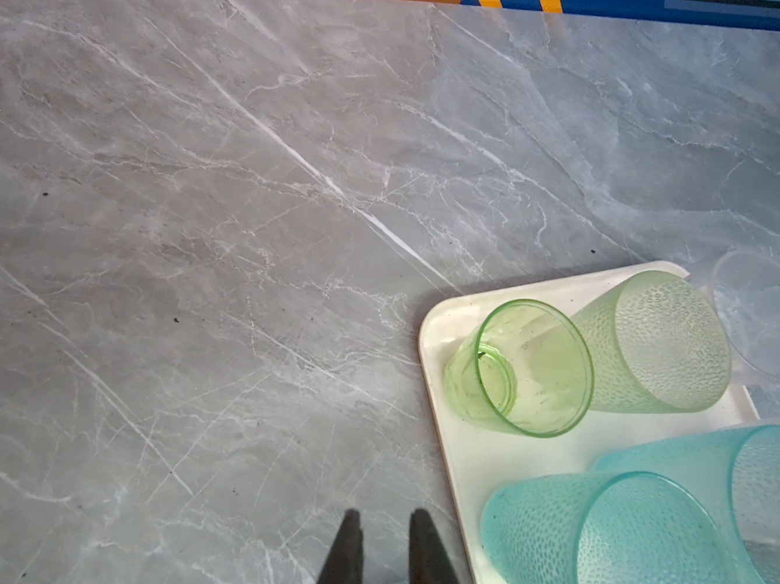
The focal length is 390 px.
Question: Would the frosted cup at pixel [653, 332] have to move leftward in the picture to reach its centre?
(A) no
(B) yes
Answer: B

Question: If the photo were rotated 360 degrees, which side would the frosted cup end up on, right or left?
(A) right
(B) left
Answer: A

